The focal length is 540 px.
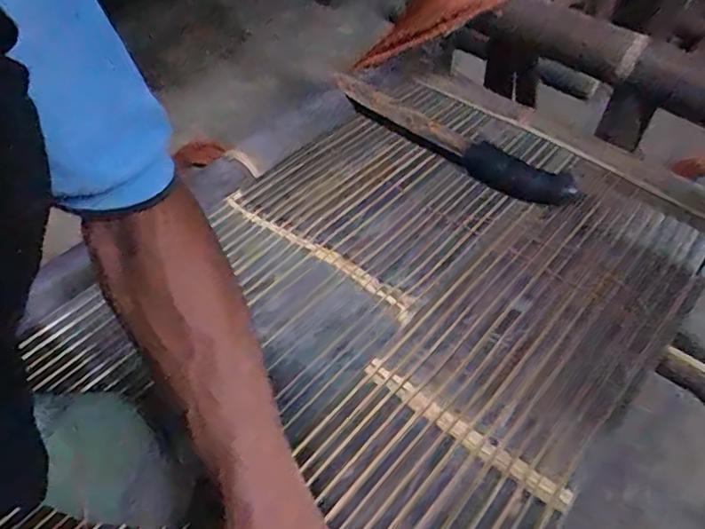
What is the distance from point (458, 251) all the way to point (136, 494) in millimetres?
385

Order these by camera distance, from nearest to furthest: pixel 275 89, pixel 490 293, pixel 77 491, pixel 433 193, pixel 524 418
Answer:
pixel 77 491 → pixel 524 418 → pixel 490 293 → pixel 433 193 → pixel 275 89

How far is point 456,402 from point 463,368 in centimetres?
3.7

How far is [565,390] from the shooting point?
488 mm

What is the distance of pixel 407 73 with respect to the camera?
2.638 ft

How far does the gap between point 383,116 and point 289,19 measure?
0.78 meters

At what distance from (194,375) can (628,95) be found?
65.6 cm

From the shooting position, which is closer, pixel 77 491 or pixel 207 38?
pixel 77 491

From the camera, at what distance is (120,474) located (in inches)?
16.56

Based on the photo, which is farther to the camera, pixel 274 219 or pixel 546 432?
pixel 274 219

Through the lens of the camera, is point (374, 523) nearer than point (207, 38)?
Yes

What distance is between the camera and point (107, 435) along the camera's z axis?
1.411 feet

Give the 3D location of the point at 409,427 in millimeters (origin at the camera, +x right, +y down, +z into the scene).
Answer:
(49, 138, 460)

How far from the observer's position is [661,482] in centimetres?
72.9

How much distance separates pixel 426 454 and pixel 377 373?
8.2cm

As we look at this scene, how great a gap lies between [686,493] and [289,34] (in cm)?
123.3

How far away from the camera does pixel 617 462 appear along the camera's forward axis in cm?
76.4

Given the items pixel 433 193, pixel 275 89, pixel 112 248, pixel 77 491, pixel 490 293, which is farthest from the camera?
pixel 275 89

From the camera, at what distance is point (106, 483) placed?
0.42 meters

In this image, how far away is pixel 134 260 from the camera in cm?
31.3

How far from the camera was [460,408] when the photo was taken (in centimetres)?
46.4

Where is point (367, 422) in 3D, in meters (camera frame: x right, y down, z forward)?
(0.013, 0.135, 0.463)

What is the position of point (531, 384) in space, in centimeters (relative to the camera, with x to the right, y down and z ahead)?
(16.1, 10.8, 48.9)
